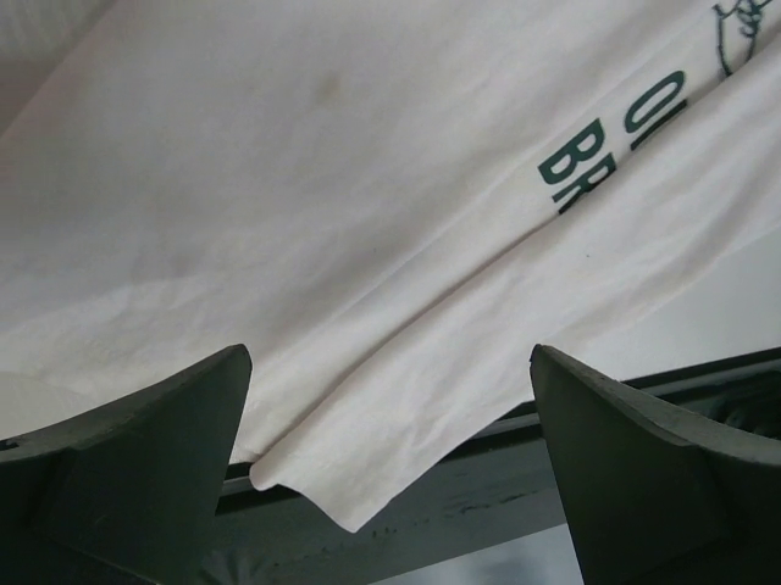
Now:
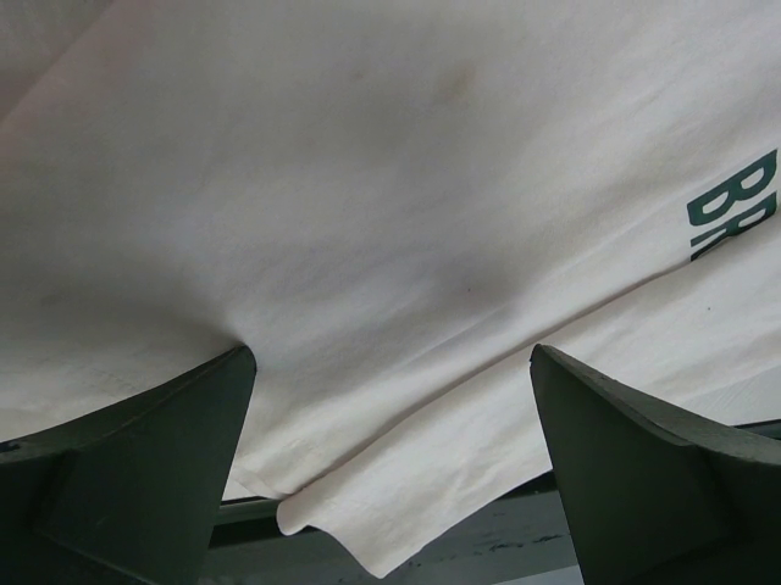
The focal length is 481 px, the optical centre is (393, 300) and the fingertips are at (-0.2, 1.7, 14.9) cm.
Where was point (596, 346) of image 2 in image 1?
[498, 295]
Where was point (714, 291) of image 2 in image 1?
[587, 240]
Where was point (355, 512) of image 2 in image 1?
[320, 470]
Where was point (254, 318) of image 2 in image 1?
[205, 288]
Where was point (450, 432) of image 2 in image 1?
[391, 386]
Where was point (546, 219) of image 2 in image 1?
[425, 187]
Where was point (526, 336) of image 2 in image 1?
[436, 291]
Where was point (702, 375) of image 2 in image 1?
[604, 319]
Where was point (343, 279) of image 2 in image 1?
[271, 249]
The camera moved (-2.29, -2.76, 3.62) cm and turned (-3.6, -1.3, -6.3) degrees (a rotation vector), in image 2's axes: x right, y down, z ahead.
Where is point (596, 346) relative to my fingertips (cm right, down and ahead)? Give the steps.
In image 1: (498, 295)
Lens distortion: small
Without the rotation = (498, 295) rotated by (3.6, 1.3, 6.3) degrees = (511, 277)
Parallax in x = 511 - 596 = -85 px
Pixels from centre = 511 - 393 = 118 px
Depth = (focal length · move right - pixels from centre · move ahead) / parallax = (481 · (-2.29) - 118 · 3.62) / (-85) = (-1101.49 - 427.16) / (-85) = -1528.65 / (-85) = 18.0 cm
Right of the camera = (x - centre x) · depth / focal length = (596 - 393) · 18.0 / 481 = 7.6 cm
Down from the camera = (y - centre y) · depth / focal length = (346 - 300) · 18.0 / 481 = 1.7 cm
Offset = (right, down, depth) - fingertips = (7.6, 1.7, 18.0) - (-0.2, 1.7, 14.9) = (7.8, 0.0, 3.1) cm
Between the fingers? no
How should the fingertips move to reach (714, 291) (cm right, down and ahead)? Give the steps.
In image 1: (587, 240)
Lens distortion: small
Without the rotation = (587, 240) rotated by (3.6, 1.3, 6.3) degrees = (609, 231)
Parallax in x = 609 - 714 = -105 px
Pixels from centre = 609 - 393 = 216 px
Depth = (focal length · move right - pixels from centre · move ahead) / parallax = (481 · (-2.29) - 216 · 3.62) / (-105) = (-1101.49 - 781.92) / (-105) = -1883.41 / (-105) = 17.9 cm
Right of the camera ≈ 12.1 cm
Down from the camera ≈ -0.3 cm
Offset = (right, down, depth) - fingertips = (12.1, -0.3, 17.9) - (-0.2, 1.7, 14.9) = (12.3, -2.0, 3.0) cm
Between the fingers? no
